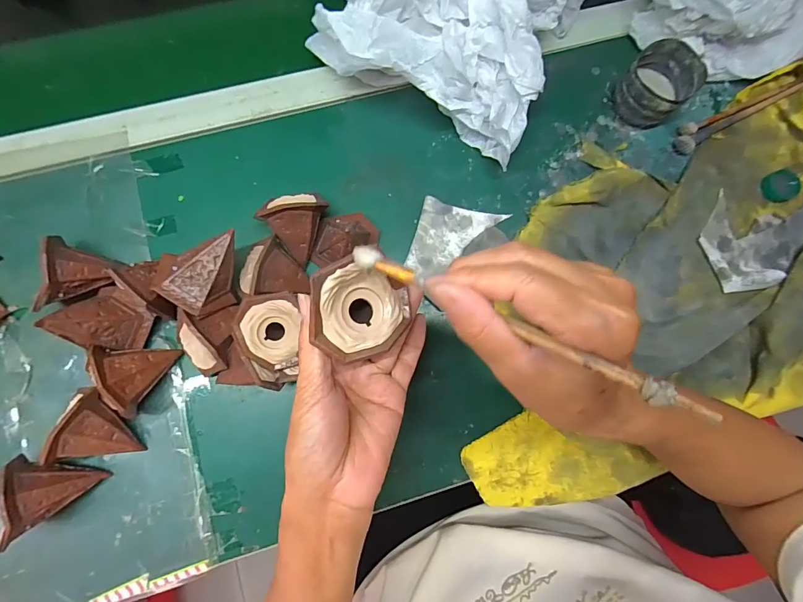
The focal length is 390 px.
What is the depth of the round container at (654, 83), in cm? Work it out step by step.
Endpoints: (620, 119), (692, 48)
True size: about 10.6 cm
Size in the image = sqrt((692 - 620)^2 + (119 - 48)^2) = 101 px
Depth = focal length * true size / size in the image = 390 * 10.6 / 101 = 40.9 cm
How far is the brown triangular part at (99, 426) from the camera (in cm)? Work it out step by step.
Endpoints: (39, 462), (146, 446)
True size: about 9.0 cm
Size in the image = sqrt((146 - 39)^2 + (462 - 446)^2) = 108 px
Depth = focal length * true size / size in the image = 390 * 9.0 / 108 = 32.5 cm
